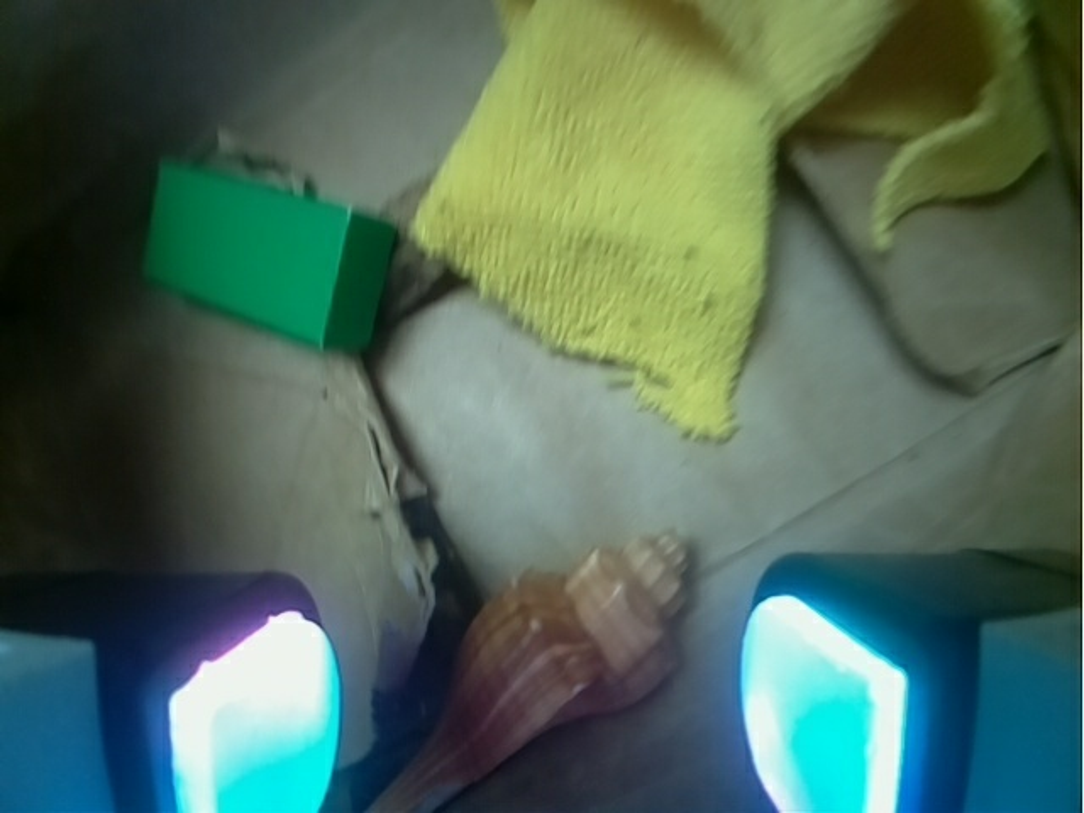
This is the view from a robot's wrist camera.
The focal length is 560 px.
- How much jaw opening does the green rectangular block require (cm)? A rough figure will do. Don't use digits.
- Three centimetres
- In this image, which is closer: the green rectangular block or the orange-brown spiral shell?
- The orange-brown spiral shell
- Estimate, in the real 3D scene, the distance from the green rectangular block seen at (x=271, y=251) to the orange-brown spiral shell seen at (x=549, y=661). Report lengths in cm. A rough figure will do. Don't use digits.
- Ten centimetres
- please estimate depth for the crumpled yellow cloth
Report lengths in cm. A rough figure will do. Don't use digits.
- Eleven centimetres
